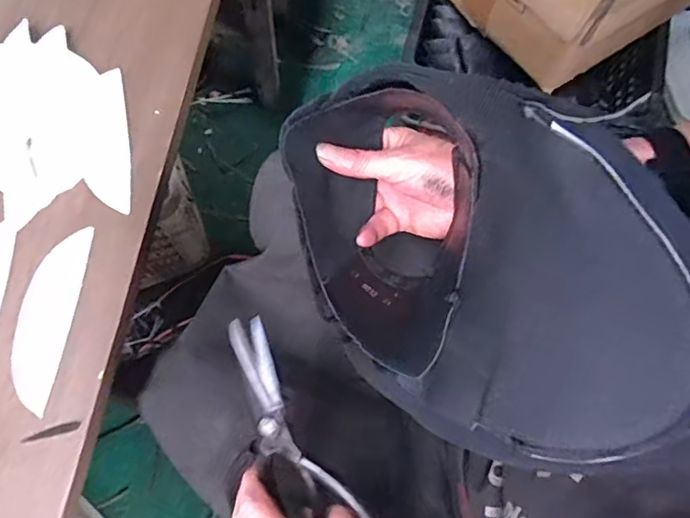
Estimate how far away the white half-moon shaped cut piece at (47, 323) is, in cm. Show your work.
Edges: (88, 227), (34, 415)
Real size ≈ 16.8 cm
Apparent size = sqrt((88 - 34)^2 + (415 - 227)^2) = 196 px
Focal length ≈ 540 px
Distance from the camera = focal length * real size / apparent size = 540 * 16.8 / 196 = 46.3 cm
